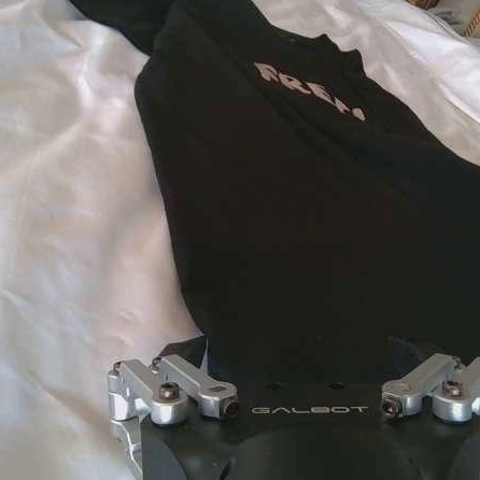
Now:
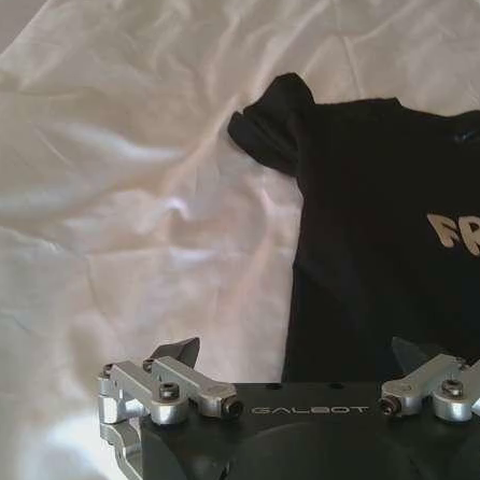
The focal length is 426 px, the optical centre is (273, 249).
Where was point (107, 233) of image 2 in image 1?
out of view
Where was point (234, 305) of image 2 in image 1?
[11, 180]
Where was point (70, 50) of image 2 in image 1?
out of view
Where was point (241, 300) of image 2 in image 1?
[24, 178]
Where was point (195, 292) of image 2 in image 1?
out of view
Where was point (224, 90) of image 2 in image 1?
out of view
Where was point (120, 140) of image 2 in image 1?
out of view
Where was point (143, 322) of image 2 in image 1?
out of view
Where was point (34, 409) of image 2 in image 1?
out of view
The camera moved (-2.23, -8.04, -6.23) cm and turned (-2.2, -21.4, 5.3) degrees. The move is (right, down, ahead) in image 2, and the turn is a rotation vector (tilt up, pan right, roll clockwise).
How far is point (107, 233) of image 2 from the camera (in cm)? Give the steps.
Match in image 1: out of view, so can't triangulate
Depth: about 35.5 cm
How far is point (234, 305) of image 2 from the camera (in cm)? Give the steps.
Match in image 1: (11, 180)
Lens distortion: small
Without the rotation = (11, 180) rotated by (2.2, 21.4, -5.3) degrees = (190, 188)
Disparity in y = 188 - 305 = -117 px
Pixels from centre = 188 - 249 = -61 px
Depth = (focal length * move down - pixels from centre * move ahead) / disparity = (426 * (-8.04) - (-61) * (-6.23)) / (-117) = (-3425.04 - 380.03) / (-117) = -3805.07 / (-117) = 32.5 cm
